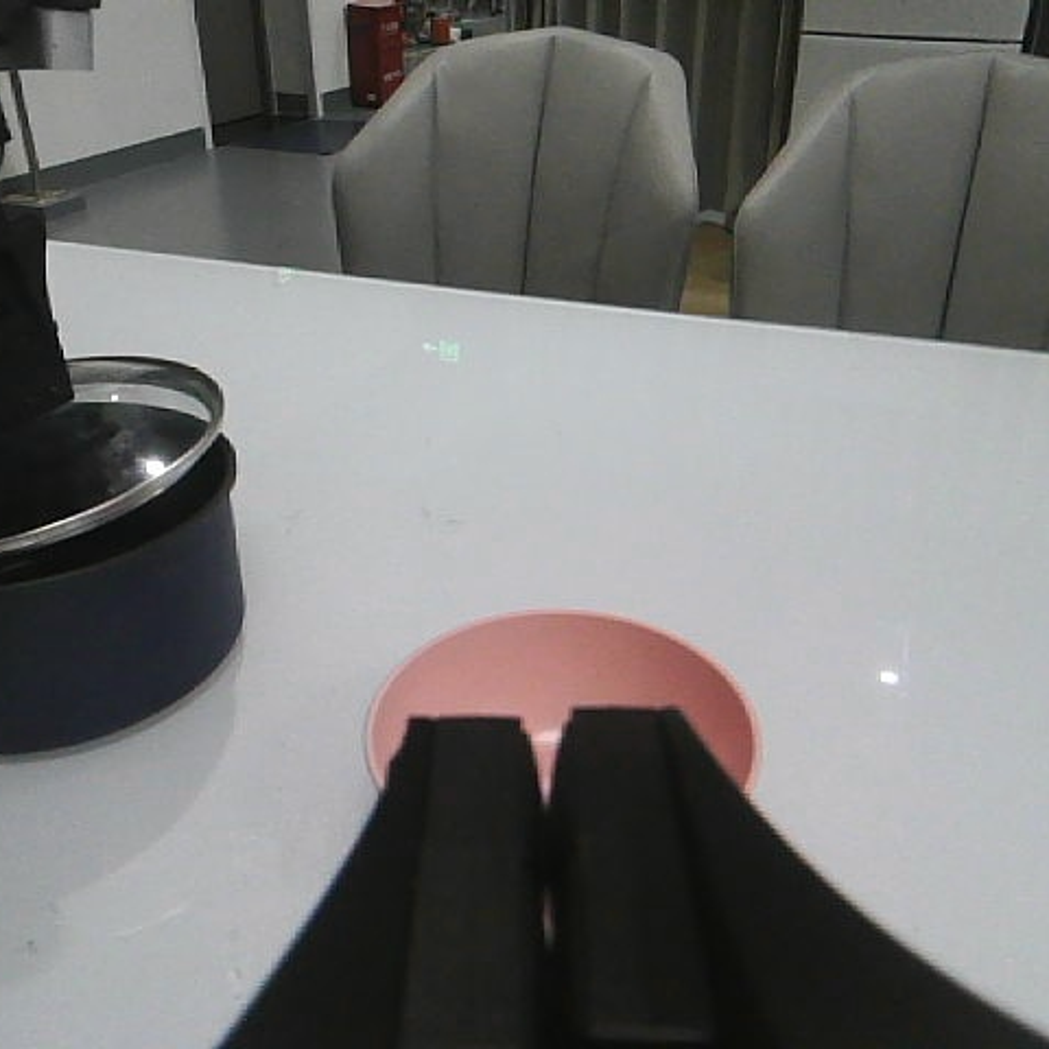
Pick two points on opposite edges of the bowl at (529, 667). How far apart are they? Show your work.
Real span ≈ 13.5 cm
Opposite edges: (374, 701), (746, 701)
Span in pixels = 746 − 374 = 372 px
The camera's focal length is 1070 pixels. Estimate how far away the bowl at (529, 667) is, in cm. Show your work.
Distance = focal length × real span / span in pixels = 1070 × 13.5 / 372 = 38.8 cm
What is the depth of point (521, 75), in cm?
137.5
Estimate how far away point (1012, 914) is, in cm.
37.2
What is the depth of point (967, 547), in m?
0.58
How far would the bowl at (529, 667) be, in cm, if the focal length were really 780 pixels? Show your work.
Distance = focal length × real span / span in pixels = 780 × 13.5 / 372 = 28.3 cm
